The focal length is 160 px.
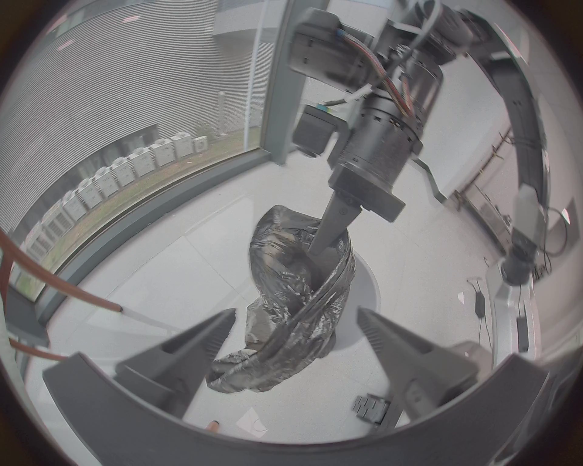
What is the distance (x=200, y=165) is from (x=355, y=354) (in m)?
0.95

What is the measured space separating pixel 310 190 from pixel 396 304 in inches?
26.27

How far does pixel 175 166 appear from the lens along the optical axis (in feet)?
1.73

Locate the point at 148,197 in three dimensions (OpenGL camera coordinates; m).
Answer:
(-0.565, 0.139, -0.482)

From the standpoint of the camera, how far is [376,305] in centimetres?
25.1

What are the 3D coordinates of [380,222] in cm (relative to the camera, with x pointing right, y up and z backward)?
(49.8, 6.0, -80.8)

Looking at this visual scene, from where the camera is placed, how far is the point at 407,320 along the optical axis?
0.49 metres

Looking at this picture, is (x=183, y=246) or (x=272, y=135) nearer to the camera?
(x=183, y=246)

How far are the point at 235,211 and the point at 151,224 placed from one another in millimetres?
341

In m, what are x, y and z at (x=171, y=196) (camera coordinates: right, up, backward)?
(-0.473, 0.146, -0.522)

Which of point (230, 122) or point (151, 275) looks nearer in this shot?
point (151, 275)

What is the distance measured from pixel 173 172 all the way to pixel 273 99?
583mm

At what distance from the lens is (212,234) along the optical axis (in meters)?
0.53

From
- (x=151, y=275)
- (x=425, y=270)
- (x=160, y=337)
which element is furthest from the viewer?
(x=425, y=270)

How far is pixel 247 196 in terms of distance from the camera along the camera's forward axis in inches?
26.94

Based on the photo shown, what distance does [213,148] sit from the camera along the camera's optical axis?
629 mm

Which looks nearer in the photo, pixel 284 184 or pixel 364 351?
pixel 364 351

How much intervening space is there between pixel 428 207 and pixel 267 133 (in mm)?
1477

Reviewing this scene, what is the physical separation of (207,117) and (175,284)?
0.63 metres

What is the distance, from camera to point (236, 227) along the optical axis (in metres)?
0.57

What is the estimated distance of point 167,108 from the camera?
352 millimetres

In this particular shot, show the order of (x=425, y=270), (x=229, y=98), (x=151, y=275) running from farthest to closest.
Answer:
(x=425, y=270), (x=229, y=98), (x=151, y=275)

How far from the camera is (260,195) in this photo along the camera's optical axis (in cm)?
70.5
